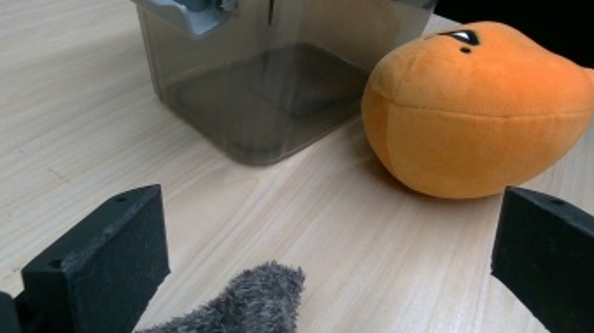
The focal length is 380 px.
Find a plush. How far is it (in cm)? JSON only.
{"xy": [480, 104], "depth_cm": 19.8}
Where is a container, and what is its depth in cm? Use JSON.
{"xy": [268, 37], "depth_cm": 18.9}
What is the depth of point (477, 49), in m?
0.203
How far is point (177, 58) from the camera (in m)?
0.245
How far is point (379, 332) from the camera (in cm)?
18.8
